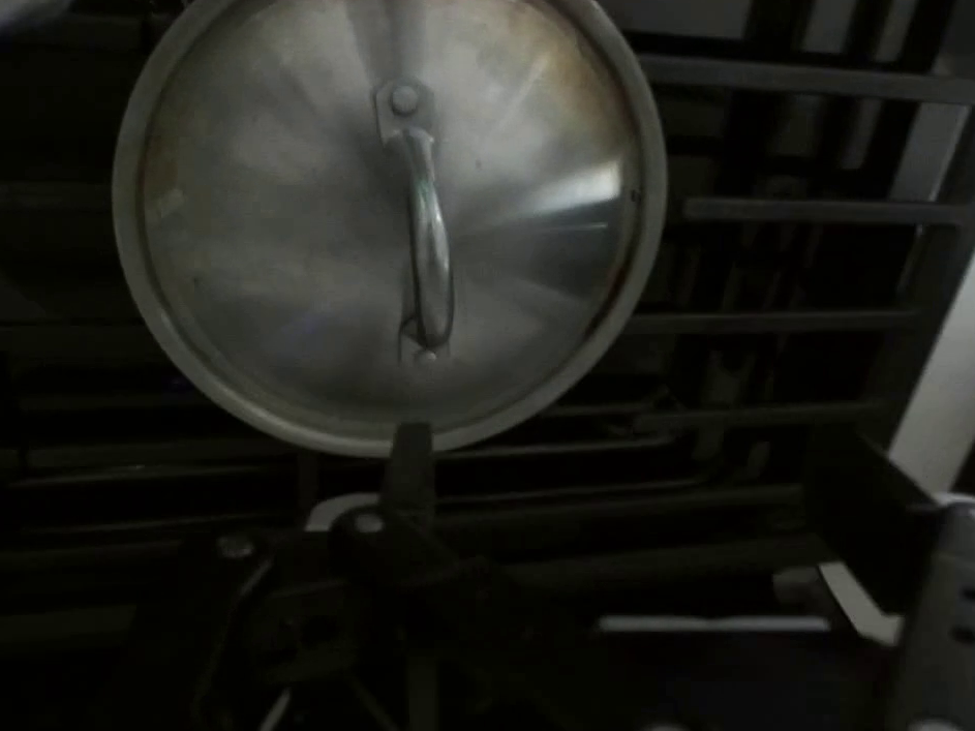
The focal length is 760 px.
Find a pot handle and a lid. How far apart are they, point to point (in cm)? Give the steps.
Pot handle: at (404, 101), depth ≈ 24.3 cm
Lid: at (390, 165), depth ≈ 25.5 cm
Gap in the image plane ≈ 1.9 cm
Depth gap = 25.5 - 24.3 = 1.2 cm
Total distance = √(gap in the image plane² + depth gap²) = √(1.9² + 1.2²) = 2.2 cm
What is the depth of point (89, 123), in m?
0.243
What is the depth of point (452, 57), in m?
0.243
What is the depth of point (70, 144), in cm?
24.5
